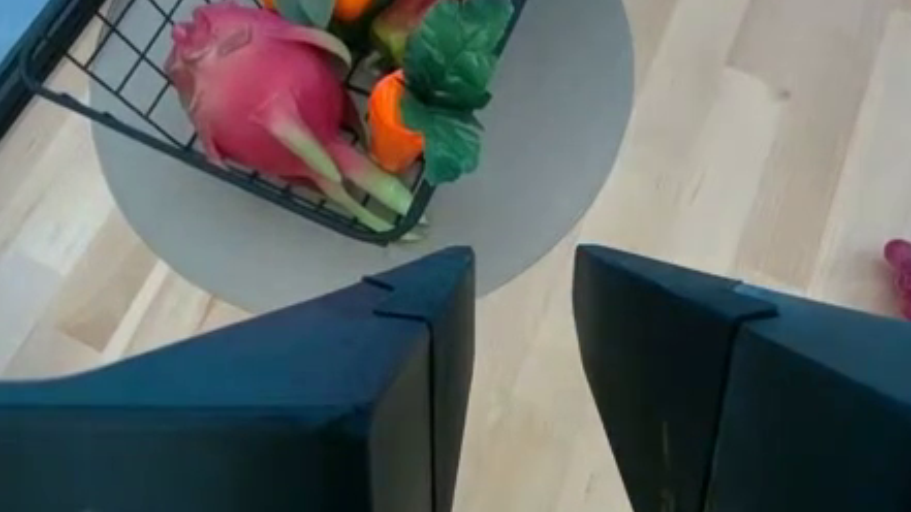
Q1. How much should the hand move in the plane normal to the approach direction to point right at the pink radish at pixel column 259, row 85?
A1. 12.1 cm to the left, 2.5 cm down.

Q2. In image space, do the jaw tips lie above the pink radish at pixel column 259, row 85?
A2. No.

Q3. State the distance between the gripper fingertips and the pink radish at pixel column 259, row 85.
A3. Around 28.9 cm.

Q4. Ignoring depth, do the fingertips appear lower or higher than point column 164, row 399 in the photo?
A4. Higher.

